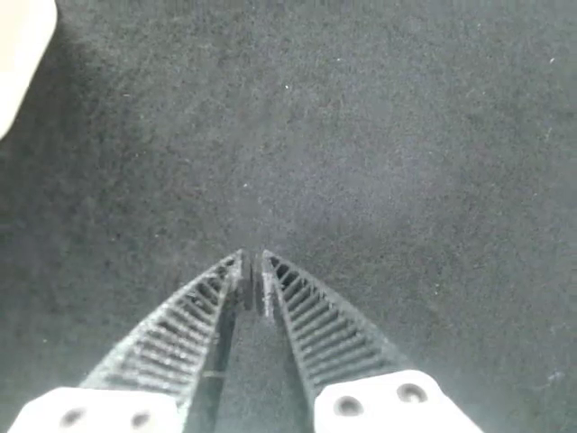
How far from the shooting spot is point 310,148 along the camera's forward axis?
167 mm

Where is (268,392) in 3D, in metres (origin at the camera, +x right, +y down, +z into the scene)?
(-0.006, 0.071, 0.160)

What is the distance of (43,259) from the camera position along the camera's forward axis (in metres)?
0.152

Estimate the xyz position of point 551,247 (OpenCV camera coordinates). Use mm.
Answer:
(119, 16, 183)

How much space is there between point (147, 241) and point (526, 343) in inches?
6.55

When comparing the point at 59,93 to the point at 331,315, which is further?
the point at 59,93

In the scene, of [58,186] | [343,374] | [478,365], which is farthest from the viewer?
[478,365]

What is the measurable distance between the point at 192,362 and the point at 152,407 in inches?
0.60

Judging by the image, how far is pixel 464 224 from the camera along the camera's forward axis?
0.582ft

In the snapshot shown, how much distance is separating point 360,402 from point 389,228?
4.03 inches

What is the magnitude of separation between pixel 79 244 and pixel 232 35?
100 mm

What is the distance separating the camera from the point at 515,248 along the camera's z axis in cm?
18.0

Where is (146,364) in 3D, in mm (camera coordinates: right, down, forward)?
(-30, 33, 89)

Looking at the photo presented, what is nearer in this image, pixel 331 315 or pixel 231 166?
pixel 331 315

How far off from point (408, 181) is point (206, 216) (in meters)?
0.086

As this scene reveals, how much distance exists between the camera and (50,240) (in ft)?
0.500

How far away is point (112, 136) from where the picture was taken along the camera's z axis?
0.156 meters

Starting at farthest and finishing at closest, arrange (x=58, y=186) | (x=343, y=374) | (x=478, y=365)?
(x=478, y=365) → (x=58, y=186) → (x=343, y=374)

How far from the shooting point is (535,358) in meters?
0.180

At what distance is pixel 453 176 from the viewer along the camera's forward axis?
0.581 feet

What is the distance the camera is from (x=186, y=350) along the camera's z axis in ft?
0.304

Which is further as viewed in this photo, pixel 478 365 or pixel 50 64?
pixel 478 365

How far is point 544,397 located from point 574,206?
86mm
